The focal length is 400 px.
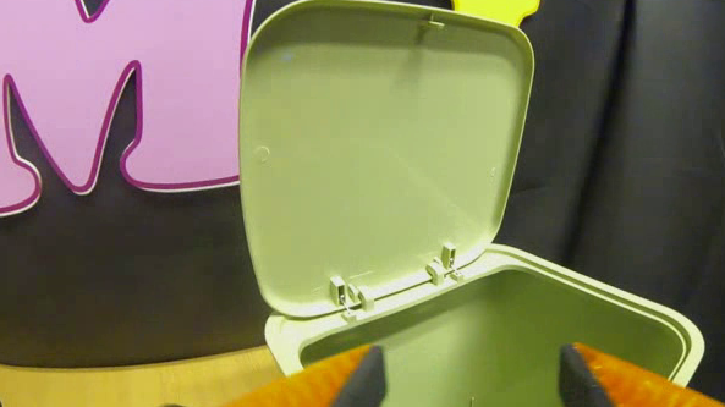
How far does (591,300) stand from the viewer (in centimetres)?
21.2

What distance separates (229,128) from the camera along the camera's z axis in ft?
1.148

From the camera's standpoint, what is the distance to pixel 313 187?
19.8 centimetres

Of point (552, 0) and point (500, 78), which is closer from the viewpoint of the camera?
point (500, 78)

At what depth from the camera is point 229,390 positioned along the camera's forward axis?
0.453 m

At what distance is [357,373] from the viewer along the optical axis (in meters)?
0.124

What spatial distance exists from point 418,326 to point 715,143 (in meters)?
0.475

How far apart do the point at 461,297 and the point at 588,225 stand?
0.428 m

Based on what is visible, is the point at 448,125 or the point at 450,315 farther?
the point at 450,315

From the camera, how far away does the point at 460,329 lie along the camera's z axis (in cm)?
30.6

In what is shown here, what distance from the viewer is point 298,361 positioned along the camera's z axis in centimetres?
19.2

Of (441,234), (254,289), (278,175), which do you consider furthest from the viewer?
(254,289)

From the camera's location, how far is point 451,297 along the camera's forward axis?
0.281m

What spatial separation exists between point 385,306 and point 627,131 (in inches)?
19.59

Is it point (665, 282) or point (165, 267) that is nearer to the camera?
point (165, 267)

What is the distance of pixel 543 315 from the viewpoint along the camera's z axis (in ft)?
0.829

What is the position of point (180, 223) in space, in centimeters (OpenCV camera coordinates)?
(-19.1, 2.5, 37.5)

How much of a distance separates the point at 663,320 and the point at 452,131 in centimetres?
18.3

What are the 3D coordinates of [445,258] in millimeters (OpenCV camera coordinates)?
(56, 43, 262)

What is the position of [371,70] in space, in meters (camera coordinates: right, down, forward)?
(0.002, -0.074, 0.183)

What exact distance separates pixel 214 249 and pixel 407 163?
0.278 m

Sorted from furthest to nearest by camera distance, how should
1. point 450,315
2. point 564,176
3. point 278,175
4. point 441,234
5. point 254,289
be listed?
1. point 564,176
2. point 254,289
3. point 450,315
4. point 441,234
5. point 278,175

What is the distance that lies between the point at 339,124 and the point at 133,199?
0.270 m
